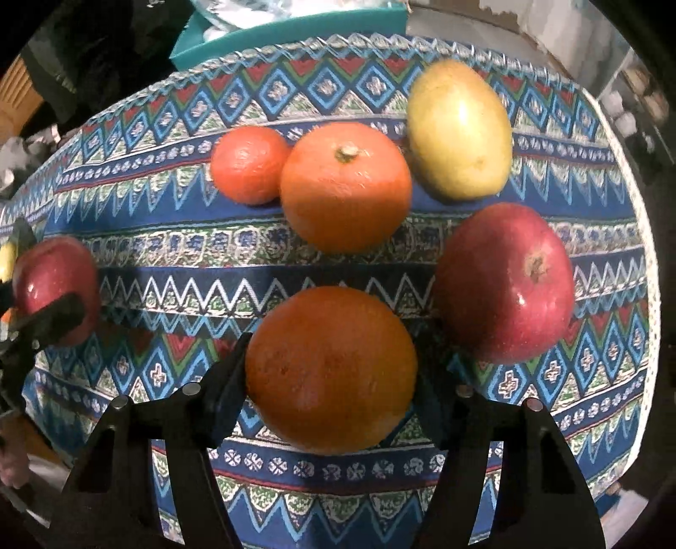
**Question:** How much is the distance from the bigger orange at (x=347, y=186) to the small tangerine at (x=249, y=165)?
**Answer:** It's about 53 millimeters.

**Question:** How far off is the yellow-green mango at (x=461, y=129) from the surface at (x=361, y=390)?
**Answer:** About 113 millimeters.

**Question:** If I'm looking through this camera, how far away is the surface at (x=457, y=153)?
**Answer:** About 99 millimeters from the camera.

**Question:** How much more remote from the camera is the small tangerine at (x=249, y=165) than the yellow-green mango at (x=461, y=129)?
**Answer:** Roughly 24 millimeters farther from the camera.

**Question:** Estimate depth: the bigger orange at (x=347, y=186).
**Answer:** I'd say 98 millimeters.

**Question:** Does the surface at (x=356, y=158) appear deeper in the image than the surface at (x=259, y=208)? Reply YES or NO.
**Answer:** NO

**Question:** Please report the distance between the lens and the surface at (x=434, y=174).
**Answer:** I'd say 116 millimeters.

**Question:** In terms of distance from the camera, does the surface at (x=187, y=310) exceed the surface at (x=361, y=390)? Reply YES or NO.
**Answer:** YES

